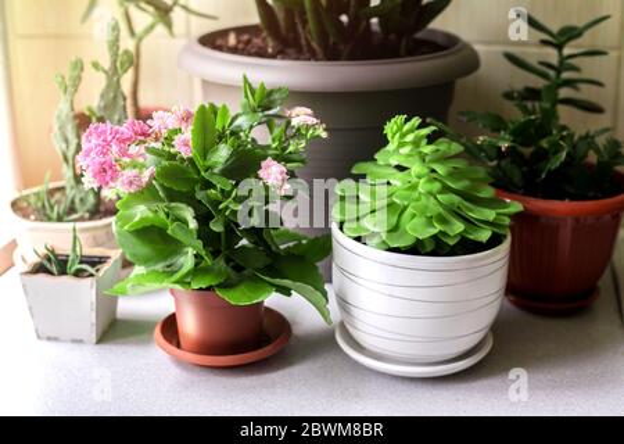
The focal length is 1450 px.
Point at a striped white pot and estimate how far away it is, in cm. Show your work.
Location: (418, 299)
Endpoints: (334, 290), (499, 305)
Size in the image = √((499 - 334)² + (305 - 290)²) = 166 px
True size ≈ 13.5 cm
Depth = focal length × true size / size in the image = 1450 × 13.5 / 166 = 117.9 cm
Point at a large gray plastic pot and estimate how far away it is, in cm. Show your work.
Location: (340, 93)
Endpoints: (182, 68), (451, 99)
Size in the image = √((451 - 182)² + (99 - 68)²) = 271 px
True size ≈ 24.2 cm
Depth = focal length × true size / size in the image = 1450 × 24.2 / 271 = 129.5 cm
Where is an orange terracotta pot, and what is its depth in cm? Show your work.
Location: (217, 323)
Endpoints: (176, 312), (261, 336)
Size in the image = √((261 - 176)² + (336 - 312)²) = 88 px
True size ≈ 7.4 cm
Depth = focal length × true size / size in the image = 1450 × 7.4 / 88 = 121.9 cm
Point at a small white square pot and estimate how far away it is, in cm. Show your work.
Location: (72, 301)
Endpoints: (32, 317), (118, 278)
Size in the image = √((118 - 32)² + (317 - 278)²) = 94 px
True size ≈ 8.2 cm
Depth = focal length × true size / size in the image = 1450 × 8.2 / 94 = 126.5 cm
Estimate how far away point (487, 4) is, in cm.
145.3
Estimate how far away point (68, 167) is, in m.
1.402
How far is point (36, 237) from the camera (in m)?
1.365
